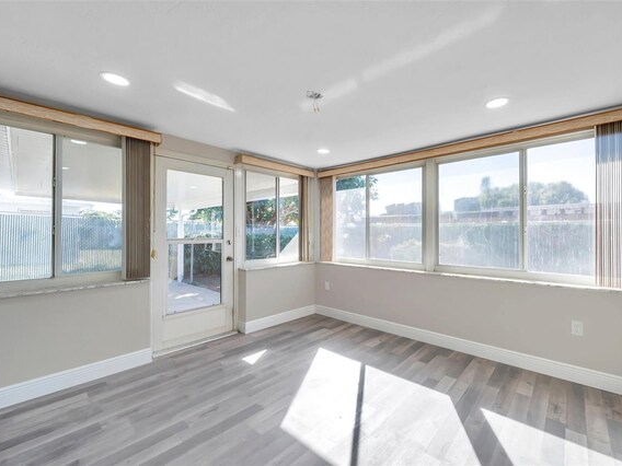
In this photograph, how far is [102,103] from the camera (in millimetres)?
2506

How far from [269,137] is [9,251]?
2.43 meters

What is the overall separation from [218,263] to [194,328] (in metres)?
0.82

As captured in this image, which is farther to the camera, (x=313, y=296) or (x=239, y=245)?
(x=313, y=296)

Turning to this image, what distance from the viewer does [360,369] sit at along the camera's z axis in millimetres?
2837

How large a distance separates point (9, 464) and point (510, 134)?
14.9 ft

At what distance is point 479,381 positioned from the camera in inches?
100

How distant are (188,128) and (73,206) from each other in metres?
1.26

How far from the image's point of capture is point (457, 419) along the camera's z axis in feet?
6.68

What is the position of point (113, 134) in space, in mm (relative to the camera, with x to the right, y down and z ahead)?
(-1878, -947, 2888)

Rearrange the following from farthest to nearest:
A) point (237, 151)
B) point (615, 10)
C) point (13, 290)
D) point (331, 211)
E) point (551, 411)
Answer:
point (331, 211), point (237, 151), point (13, 290), point (551, 411), point (615, 10)

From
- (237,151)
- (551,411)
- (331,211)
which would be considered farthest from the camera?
(331,211)

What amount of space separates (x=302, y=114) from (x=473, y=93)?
1378 mm

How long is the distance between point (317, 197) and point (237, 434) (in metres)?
3.58

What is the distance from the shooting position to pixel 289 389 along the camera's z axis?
8.17 ft

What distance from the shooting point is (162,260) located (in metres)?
3.30

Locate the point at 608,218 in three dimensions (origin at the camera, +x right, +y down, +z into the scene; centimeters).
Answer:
(255, -13, 237)

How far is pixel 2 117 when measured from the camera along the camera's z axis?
2.41m

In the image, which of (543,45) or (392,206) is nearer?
(543,45)

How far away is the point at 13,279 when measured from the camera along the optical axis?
2.47 meters

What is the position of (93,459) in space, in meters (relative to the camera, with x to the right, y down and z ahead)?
(-1.27, 1.33, 1.78)

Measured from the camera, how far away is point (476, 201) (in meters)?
3.25

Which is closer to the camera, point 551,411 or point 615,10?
point 615,10
